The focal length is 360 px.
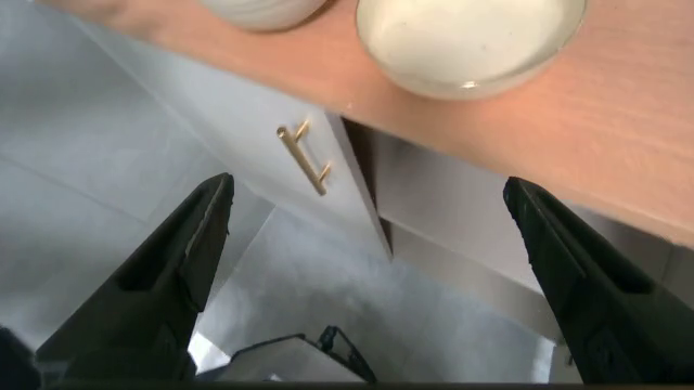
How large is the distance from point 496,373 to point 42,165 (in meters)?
0.94

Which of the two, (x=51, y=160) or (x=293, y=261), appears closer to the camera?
(x=51, y=160)

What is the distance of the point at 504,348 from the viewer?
0.82 metres

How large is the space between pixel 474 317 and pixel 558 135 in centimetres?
74.2

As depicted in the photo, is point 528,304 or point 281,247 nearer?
point 528,304

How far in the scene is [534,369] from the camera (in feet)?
2.56

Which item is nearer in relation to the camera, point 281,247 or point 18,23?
point 18,23

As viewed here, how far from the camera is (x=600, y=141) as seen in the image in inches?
8.44

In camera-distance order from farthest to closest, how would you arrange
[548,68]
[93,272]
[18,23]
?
[93,272], [18,23], [548,68]

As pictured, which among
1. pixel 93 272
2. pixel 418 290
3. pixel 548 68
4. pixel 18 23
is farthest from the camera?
pixel 418 290

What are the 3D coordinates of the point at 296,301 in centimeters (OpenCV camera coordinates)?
(-14.2, 29.9, 101.0)

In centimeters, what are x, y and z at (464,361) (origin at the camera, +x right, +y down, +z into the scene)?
(27.9, 38.9, 83.5)

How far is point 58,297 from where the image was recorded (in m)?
0.61

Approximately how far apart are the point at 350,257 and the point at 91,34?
2.455 feet

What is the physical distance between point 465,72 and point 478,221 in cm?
35.7

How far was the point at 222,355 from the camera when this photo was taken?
1.01 m

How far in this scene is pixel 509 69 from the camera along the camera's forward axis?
0.800 ft

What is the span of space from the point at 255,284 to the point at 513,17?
0.98 m

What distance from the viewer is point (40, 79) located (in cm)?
45.3

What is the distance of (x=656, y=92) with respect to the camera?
0.22 metres

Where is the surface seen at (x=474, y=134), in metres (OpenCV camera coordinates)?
(0.084, -0.040, 0.232)

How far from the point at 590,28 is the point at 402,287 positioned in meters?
0.77

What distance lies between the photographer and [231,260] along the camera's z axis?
1.03m
